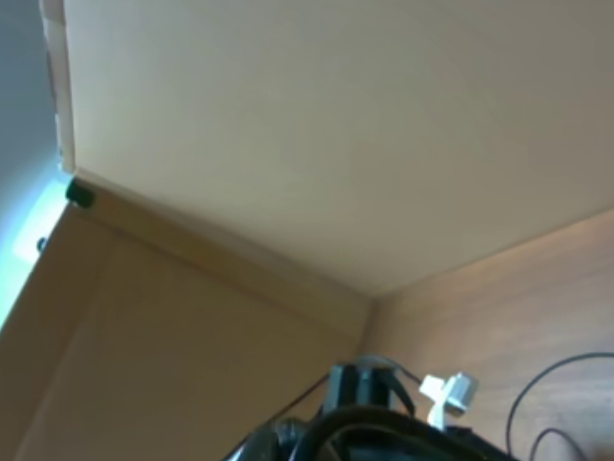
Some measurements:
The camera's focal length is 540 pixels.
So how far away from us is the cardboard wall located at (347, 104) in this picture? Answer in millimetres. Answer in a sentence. The cardboard wall located at (347, 104) has a depth from the camera of 712 mm.
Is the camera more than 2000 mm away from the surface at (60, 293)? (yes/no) No
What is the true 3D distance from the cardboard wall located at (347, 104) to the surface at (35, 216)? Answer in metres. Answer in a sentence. The cardboard wall located at (347, 104) and the surface at (35, 216) sit about 2.112 m from each other.
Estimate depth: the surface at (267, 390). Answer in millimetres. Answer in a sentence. The surface at (267, 390) sits 1199 mm from the camera.
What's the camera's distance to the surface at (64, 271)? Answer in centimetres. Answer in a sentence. From the lens, the surface at (64, 271) is about 116.3 cm away.
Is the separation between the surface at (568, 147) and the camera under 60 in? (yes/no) Yes
